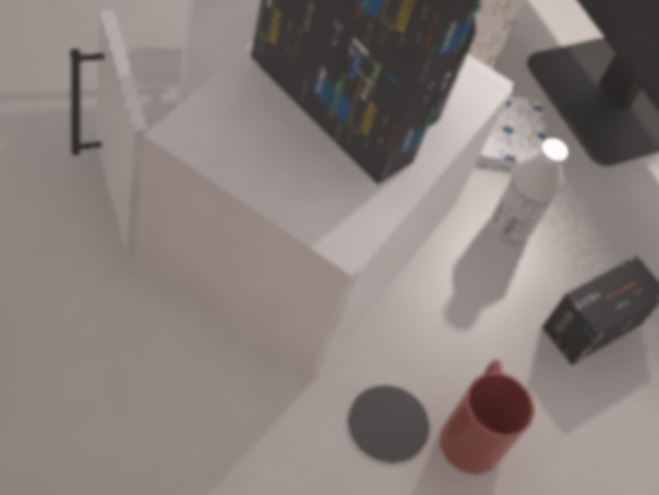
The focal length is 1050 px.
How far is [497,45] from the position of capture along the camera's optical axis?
1.431 metres

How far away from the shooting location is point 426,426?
1187 millimetres

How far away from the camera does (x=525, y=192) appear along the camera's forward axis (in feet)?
4.210

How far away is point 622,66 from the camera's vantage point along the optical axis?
1.505 m

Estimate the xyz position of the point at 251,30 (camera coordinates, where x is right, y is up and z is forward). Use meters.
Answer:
(-0.091, 0.259, 1.288)

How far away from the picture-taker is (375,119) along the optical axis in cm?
103.5

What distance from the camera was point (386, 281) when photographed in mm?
1235

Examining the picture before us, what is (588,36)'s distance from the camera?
5.350ft

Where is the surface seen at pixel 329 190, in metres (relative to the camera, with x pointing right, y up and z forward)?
(0.002, 0.057, 1.071)

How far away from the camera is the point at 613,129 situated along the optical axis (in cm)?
151.2

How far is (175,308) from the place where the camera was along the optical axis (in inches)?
47.90
